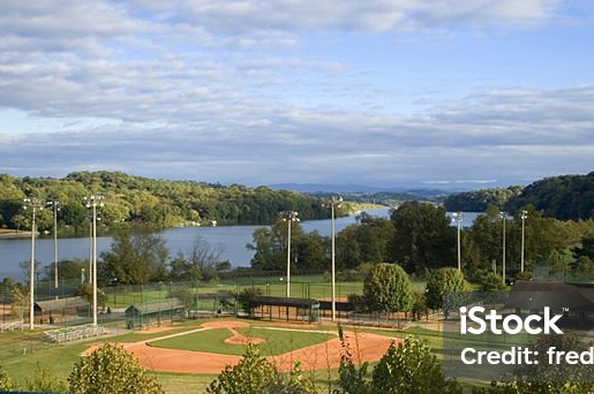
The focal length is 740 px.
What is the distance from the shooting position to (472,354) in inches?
769

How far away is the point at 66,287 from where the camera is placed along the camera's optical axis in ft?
153

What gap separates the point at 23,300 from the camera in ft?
135

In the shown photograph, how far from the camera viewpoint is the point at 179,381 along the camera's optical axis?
23243mm

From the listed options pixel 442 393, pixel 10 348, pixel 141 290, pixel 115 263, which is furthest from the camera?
pixel 115 263

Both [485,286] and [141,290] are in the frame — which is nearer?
[485,286]

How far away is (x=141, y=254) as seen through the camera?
60251mm

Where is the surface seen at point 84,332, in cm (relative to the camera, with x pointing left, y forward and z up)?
(965, 3396, -621)

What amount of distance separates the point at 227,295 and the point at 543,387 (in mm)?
33923

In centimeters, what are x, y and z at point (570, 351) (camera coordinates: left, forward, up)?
(-381, 1005, -216)

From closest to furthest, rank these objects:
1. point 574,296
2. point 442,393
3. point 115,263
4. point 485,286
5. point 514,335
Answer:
1. point 442,393
2. point 514,335
3. point 574,296
4. point 485,286
5. point 115,263

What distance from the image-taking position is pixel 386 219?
5947cm

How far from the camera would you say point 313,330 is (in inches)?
1329

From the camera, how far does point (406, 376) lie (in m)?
9.88

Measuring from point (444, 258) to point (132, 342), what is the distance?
1091 inches

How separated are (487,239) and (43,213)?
33984 millimetres

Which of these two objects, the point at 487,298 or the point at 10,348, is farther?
the point at 10,348

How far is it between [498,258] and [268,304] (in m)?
18.5

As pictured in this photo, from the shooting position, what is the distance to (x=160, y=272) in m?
60.7

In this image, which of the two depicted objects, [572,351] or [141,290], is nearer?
[572,351]

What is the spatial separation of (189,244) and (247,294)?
31987mm

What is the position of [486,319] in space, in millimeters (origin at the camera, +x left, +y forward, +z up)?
(-5330, 20420, -3463)

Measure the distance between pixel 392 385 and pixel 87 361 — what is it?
195 inches
